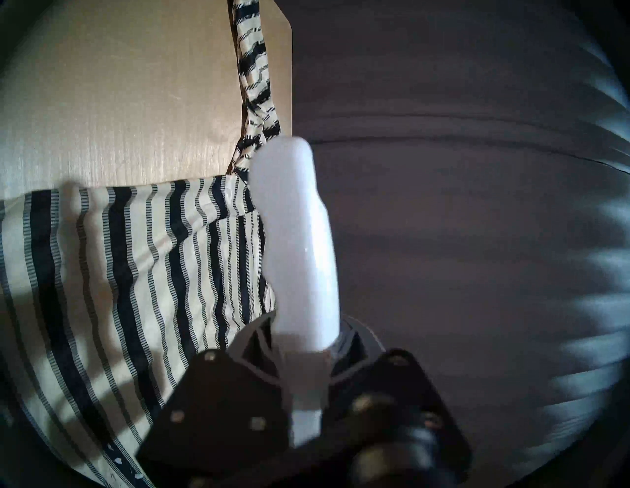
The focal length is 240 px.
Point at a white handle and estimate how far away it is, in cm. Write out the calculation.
Position in the image: (298, 260)
Endpoints: (278, 137), (311, 352)
Apparent size = sqrt((311 - 278)^2 + (352 - 137)^2) = 218 px
Actual size: about 7.6 cm
Depth = focal length * actual size / apparent size = 240 * 7.6 / 218 = 8.4 cm
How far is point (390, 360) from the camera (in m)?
0.077
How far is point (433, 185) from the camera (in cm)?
92.8
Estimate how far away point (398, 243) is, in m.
1.019
